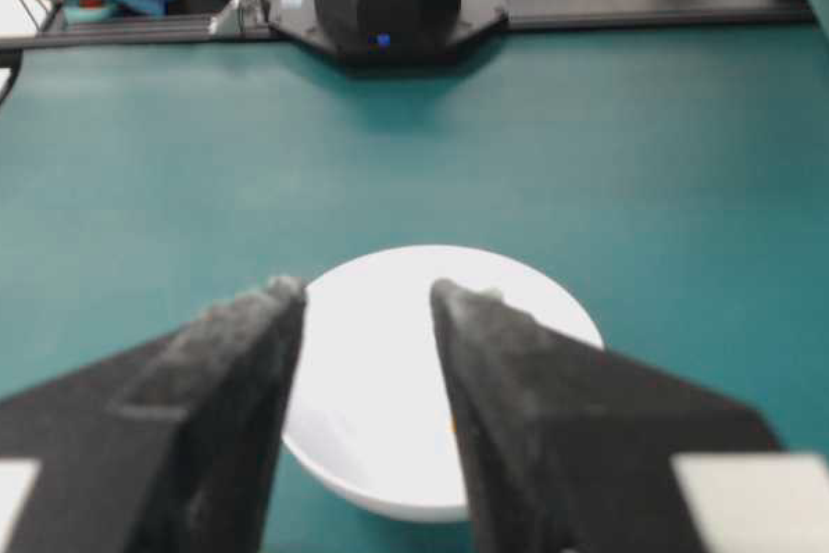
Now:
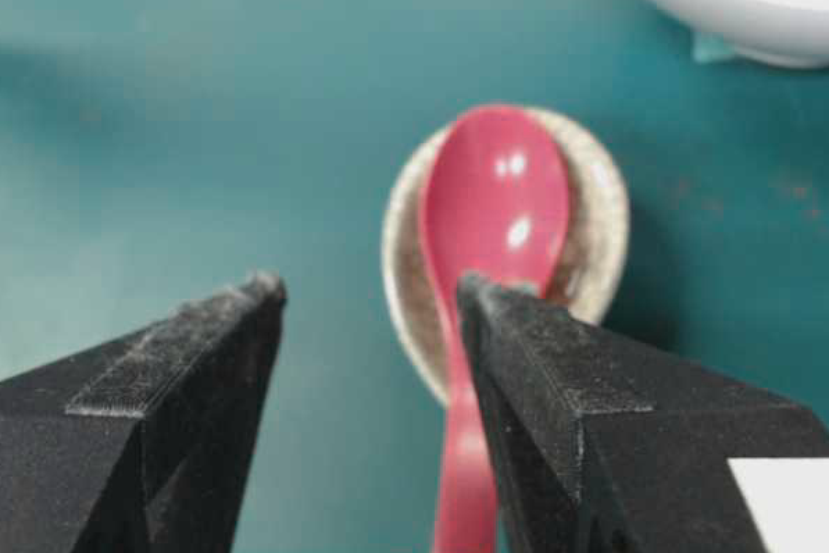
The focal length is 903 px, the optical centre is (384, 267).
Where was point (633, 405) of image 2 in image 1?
on the gripper
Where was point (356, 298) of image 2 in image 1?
out of view
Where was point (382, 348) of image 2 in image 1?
out of view
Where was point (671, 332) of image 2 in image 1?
out of view
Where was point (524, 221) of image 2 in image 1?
out of view
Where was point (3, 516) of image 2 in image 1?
on the gripper
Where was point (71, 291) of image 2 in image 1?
out of view
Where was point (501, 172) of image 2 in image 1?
out of view
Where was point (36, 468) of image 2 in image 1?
on the gripper
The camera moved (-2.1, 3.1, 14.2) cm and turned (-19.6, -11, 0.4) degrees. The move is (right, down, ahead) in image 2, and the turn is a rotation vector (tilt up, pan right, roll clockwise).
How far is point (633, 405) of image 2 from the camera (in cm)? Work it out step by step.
In image 1: it moves with the camera, so can't triangulate
Depth ≈ 9.5 cm
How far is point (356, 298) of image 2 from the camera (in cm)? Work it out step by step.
In image 1: out of view, so can't triangulate
Depth ≈ 26.3 cm
